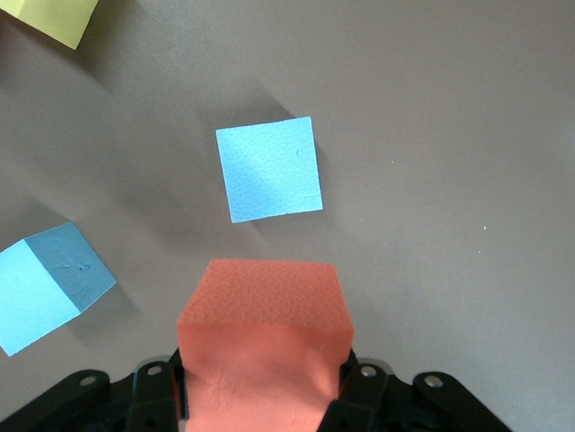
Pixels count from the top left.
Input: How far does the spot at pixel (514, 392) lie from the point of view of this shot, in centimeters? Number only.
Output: 33.5
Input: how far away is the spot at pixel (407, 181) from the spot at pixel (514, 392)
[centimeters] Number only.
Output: 23.8
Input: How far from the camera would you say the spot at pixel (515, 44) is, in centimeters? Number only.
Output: 27.1
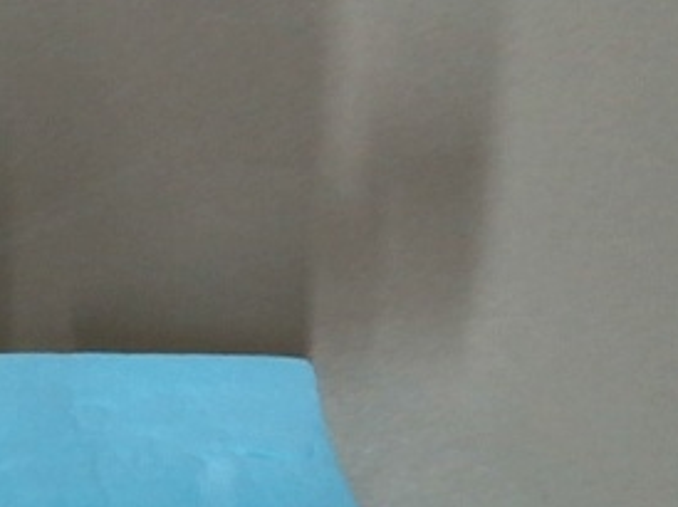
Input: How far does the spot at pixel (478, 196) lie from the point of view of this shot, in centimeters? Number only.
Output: 17.8
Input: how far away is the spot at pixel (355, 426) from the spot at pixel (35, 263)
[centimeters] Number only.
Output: 6.8
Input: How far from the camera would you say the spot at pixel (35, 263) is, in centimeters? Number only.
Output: 17.3
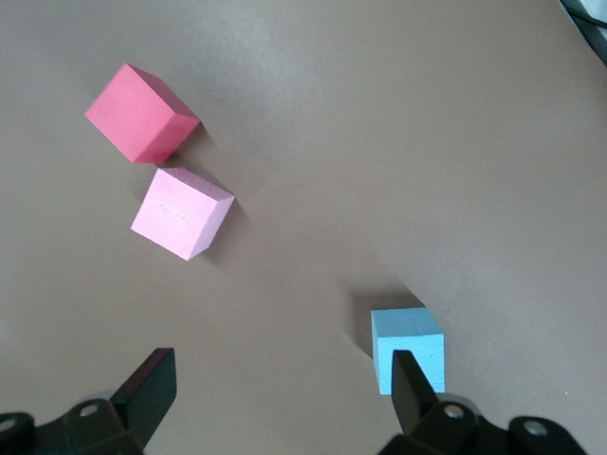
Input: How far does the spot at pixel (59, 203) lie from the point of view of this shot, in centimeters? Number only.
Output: 39.6
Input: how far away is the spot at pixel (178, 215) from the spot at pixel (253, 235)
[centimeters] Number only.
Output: 8.6
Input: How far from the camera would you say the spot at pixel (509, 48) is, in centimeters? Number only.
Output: 33.7
